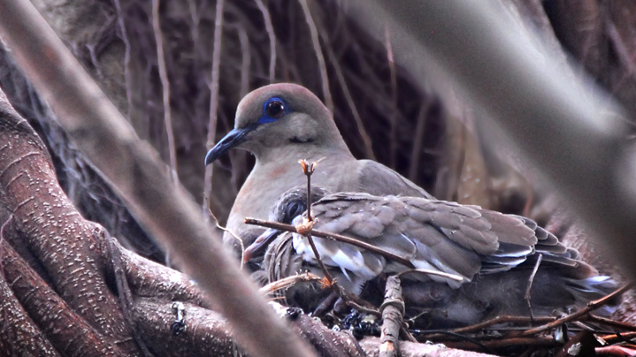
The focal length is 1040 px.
From the bird in nest located at <386, 222>, how far is the stick in nest located at <389, 353>, in m?
0.109 m.
Which of the stick in nest located at <389, 353> or the bird in nest located at <386, 222> is the shorter distance from the camera?
The stick in nest.
